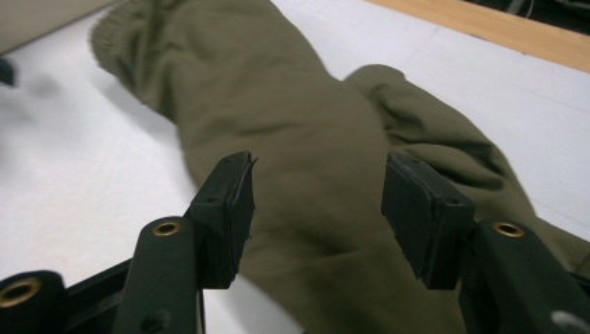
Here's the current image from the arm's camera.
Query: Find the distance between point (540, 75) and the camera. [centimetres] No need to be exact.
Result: 26 cm.
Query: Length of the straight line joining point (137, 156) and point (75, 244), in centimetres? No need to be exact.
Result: 7 cm.
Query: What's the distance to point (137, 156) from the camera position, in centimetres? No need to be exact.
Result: 23 cm.
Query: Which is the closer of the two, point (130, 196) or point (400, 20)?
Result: Point (130, 196).
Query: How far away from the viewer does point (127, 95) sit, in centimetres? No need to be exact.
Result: 28 cm.
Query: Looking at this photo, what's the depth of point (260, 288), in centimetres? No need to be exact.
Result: 16 cm.
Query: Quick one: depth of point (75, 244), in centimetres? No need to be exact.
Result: 19 cm.
